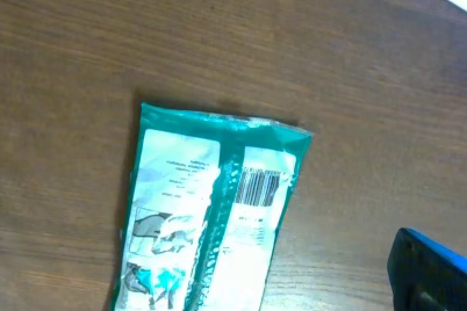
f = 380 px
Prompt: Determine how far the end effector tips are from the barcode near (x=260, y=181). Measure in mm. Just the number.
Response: 222

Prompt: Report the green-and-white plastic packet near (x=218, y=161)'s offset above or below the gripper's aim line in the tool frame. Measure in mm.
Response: 83 down

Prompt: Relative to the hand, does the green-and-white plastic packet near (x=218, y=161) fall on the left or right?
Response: right

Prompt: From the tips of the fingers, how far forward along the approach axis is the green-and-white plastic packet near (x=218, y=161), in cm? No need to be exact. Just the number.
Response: 18

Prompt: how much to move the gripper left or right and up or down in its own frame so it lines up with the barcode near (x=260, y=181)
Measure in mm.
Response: 65 right, 102 down

